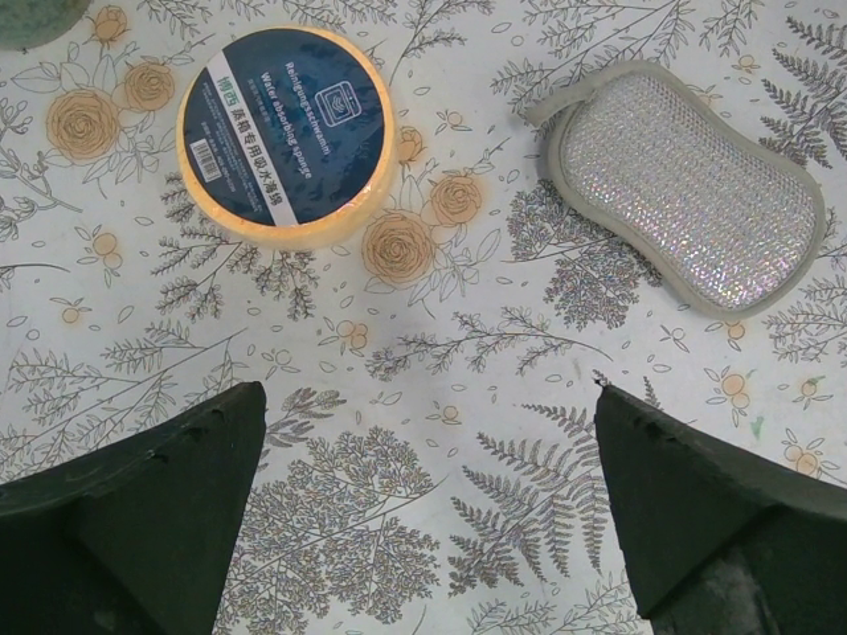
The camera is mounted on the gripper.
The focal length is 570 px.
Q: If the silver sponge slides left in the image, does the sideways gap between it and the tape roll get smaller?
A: yes
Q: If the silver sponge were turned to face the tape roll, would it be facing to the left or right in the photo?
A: left
